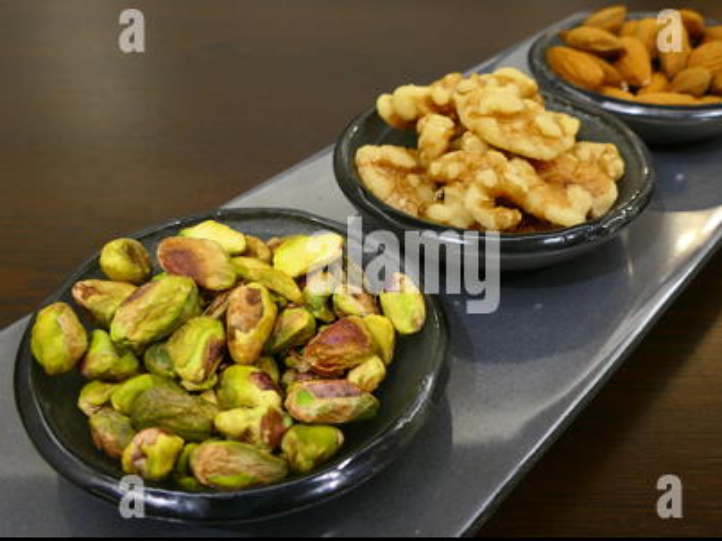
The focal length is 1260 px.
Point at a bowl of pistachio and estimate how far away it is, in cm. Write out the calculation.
Location: (230, 368)
Endpoints: (15, 386), (445, 350)
Apparent size = sqrt((445 - 15)^2 + (386 - 350)^2) = 432 px
True size: about 9.0 cm
Distance from the camera = focal length * true size / apparent size = 1260 * 9.0 / 432 = 26.2 cm
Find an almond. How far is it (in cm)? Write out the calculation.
Location: (593, 40)
Endpoints: (561, 34), (622, 47)
Apparent size = sqrt((622 - 561)^2 + (47 - 34)^2) = 62 px
True size: about 2.0 cm
Distance from the camera = focal length * true size / apparent size = 1260 * 2.0 / 62 = 40.6 cm
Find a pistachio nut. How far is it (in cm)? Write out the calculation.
Location: (235, 466)
Endpoints: (190, 461), (287, 470)
Apparent size = sqrt((287 - 190)^2 + (470 - 461)^2) = 97 px
True size: about 1.9 cm
Distance from the camera = focal length * true size / apparent size = 1260 * 1.9 / 97 = 24.7 cm
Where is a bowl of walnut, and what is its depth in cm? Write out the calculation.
Location: (495, 169)
Endpoints: (337, 147), (649, 187)
Apparent size = sqrt((649 - 337)^2 + (187 - 147)^2) = 315 px
True size: about 8.0 cm
Distance from the camera = focal length * true size / apparent size = 1260 * 8.0 / 315 = 32.0 cm
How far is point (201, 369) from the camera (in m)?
0.259
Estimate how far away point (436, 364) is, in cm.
26.8
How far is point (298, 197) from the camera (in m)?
0.355
